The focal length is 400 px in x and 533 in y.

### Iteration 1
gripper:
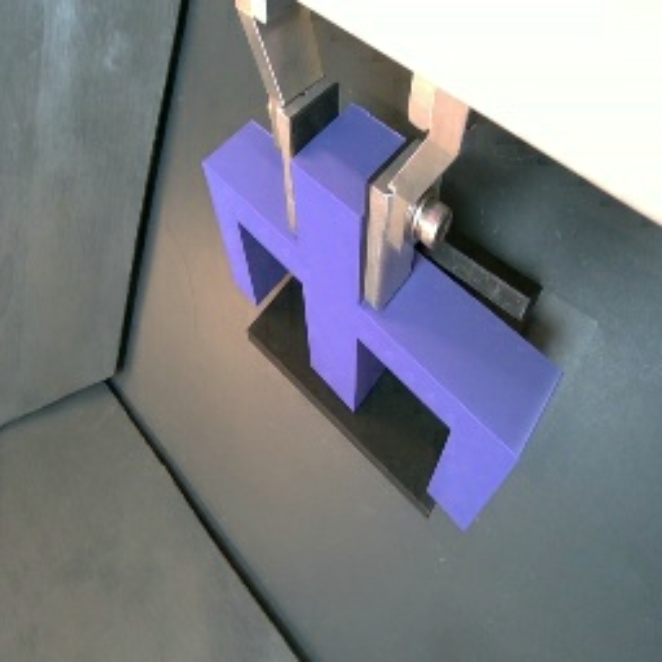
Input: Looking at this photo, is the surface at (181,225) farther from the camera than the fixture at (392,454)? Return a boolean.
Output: True

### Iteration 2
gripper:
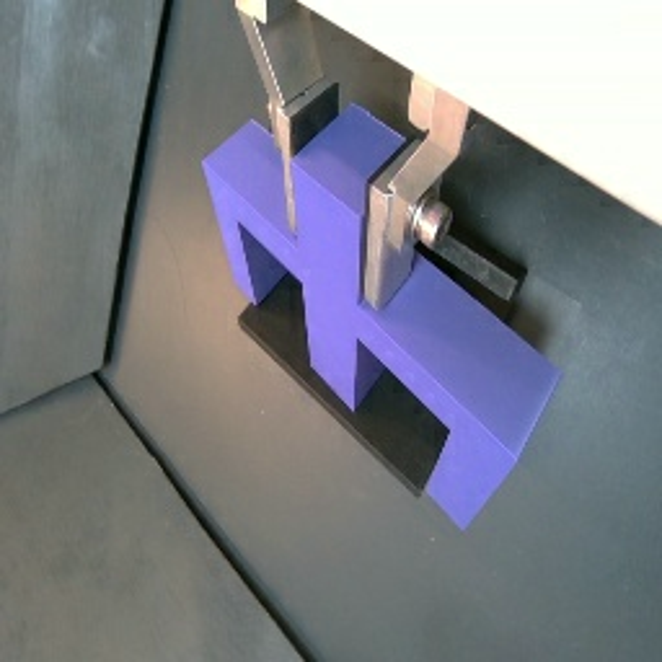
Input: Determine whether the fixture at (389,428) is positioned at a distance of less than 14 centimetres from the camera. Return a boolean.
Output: False
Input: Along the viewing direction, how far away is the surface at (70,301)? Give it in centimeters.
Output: 33.0 centimetres
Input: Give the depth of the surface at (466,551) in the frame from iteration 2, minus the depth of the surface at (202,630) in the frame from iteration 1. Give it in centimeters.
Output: -7.2 centimetres
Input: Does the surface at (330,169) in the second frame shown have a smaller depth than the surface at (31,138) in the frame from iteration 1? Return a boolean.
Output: True
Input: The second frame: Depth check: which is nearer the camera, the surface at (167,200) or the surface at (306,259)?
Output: The surface at (306,259)
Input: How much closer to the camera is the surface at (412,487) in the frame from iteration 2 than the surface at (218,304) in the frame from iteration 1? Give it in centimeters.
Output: 10.6 centimetres
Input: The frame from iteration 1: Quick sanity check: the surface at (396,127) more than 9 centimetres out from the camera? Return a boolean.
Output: True
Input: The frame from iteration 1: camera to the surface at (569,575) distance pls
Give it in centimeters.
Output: 18.4 centimetres
